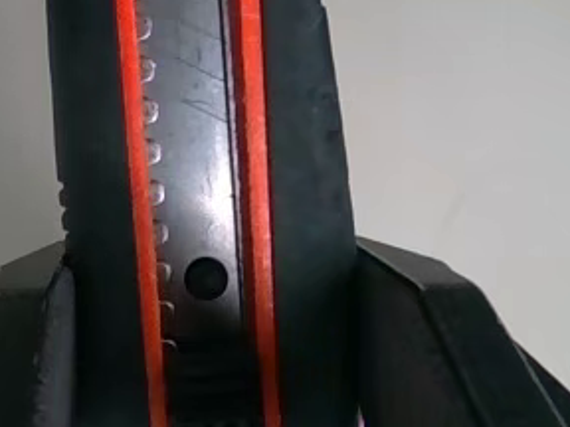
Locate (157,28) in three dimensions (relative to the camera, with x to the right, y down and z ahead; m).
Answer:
(-0.014, -0.021, 0.087)

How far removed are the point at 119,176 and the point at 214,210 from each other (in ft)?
0.037

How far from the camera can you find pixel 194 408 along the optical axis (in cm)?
8.8

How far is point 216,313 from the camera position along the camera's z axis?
8.9 cm

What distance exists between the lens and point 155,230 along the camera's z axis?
0.286ft

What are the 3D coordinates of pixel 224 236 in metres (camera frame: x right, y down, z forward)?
(-0.007, 0.003, 0.089)

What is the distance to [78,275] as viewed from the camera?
0.086 meters

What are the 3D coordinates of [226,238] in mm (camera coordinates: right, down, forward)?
(-7, 3, 89)

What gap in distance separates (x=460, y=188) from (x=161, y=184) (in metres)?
0.047

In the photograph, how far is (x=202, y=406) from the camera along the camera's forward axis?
0.088 meters

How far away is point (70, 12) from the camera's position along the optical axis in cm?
8.6

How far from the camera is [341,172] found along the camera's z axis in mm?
91

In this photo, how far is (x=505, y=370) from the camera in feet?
0.232

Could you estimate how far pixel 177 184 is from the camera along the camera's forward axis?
0.087 metres

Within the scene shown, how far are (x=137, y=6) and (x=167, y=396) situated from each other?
4.4cm

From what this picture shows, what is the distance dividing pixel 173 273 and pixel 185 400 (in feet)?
0.048
